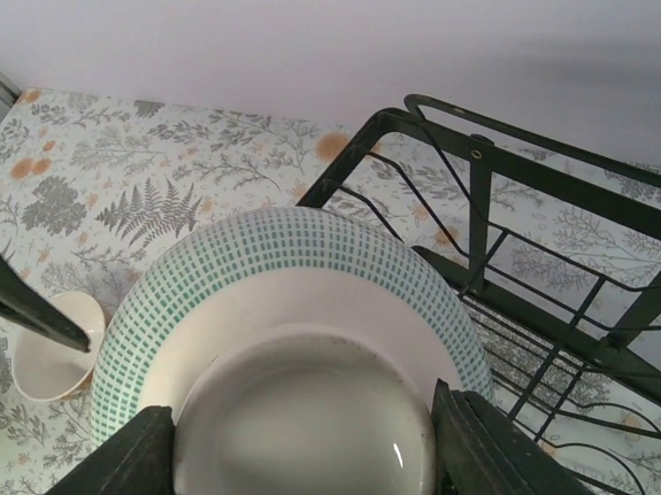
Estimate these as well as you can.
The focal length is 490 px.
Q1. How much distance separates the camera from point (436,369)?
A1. Approx. 10.8cm

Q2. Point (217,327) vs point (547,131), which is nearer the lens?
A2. Point (217,327)

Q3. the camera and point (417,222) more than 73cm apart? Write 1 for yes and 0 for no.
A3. 0

